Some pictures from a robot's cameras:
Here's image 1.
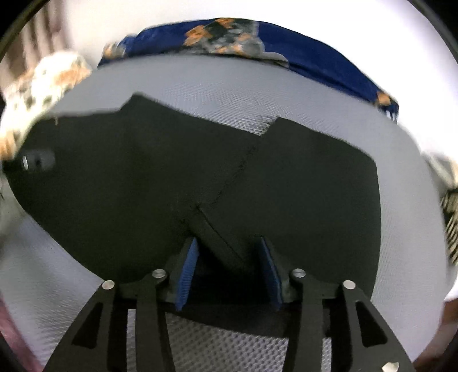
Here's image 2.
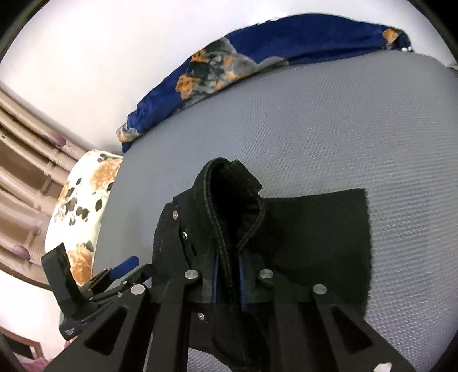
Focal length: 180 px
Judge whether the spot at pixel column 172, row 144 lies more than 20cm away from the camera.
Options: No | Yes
Yes

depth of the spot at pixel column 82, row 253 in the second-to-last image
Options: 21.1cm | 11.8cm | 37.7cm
11.8cm

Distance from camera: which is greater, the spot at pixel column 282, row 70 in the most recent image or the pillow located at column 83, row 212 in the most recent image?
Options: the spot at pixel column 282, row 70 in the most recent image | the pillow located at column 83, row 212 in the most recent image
the pillow located at column 83, row 212 in the most recent image

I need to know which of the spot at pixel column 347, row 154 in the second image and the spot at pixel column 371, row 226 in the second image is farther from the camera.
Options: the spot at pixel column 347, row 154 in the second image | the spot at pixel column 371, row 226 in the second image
the spot at pixel column 347, row 154 in the second image

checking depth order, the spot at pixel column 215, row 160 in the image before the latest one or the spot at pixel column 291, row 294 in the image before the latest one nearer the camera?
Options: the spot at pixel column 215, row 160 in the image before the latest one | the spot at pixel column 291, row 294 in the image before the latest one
the spot at pixel column 291, row 294 in the image before the latest one

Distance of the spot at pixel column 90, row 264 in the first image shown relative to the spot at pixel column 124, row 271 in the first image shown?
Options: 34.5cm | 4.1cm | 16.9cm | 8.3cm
4.1cm

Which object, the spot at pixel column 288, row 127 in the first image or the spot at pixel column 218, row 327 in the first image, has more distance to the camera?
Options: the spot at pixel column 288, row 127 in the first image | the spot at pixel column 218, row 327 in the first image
the spot at pixel column 288, row 127 in the first image

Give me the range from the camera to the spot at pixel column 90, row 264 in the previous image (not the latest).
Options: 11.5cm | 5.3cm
11.5cm

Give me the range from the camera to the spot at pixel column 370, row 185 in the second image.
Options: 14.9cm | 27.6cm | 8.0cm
14.9cm

